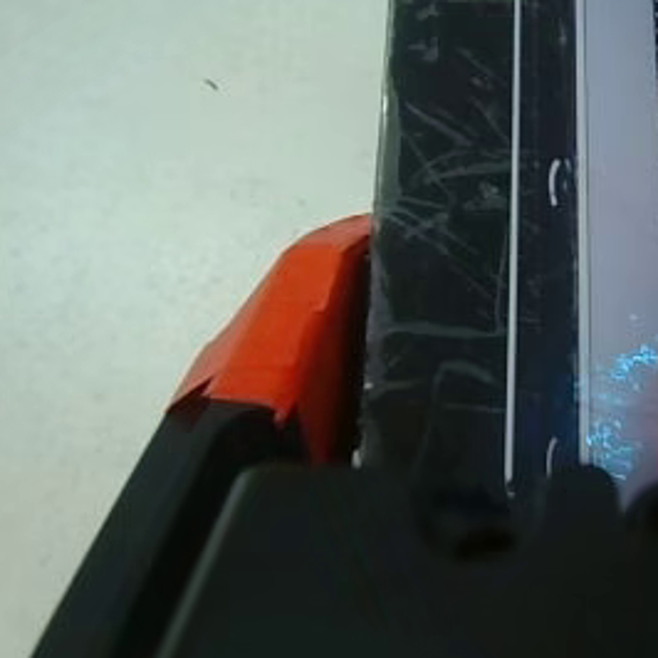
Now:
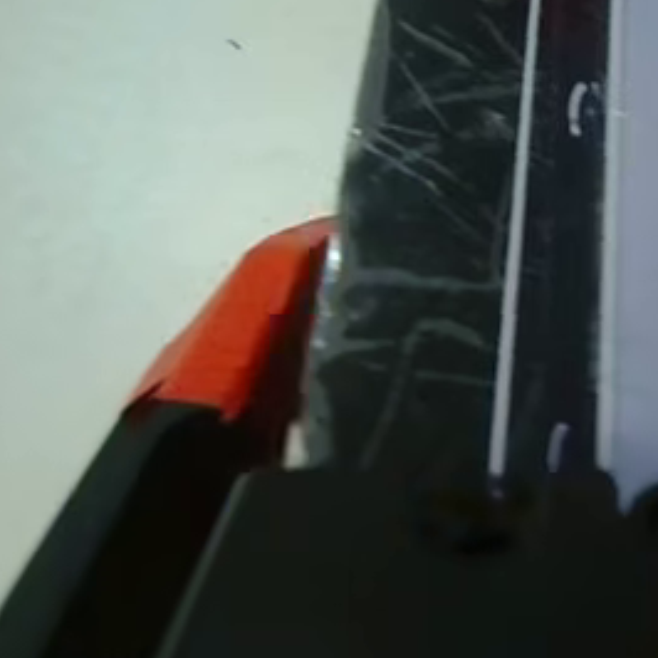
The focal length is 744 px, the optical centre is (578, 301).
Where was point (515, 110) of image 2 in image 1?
[507, 182]
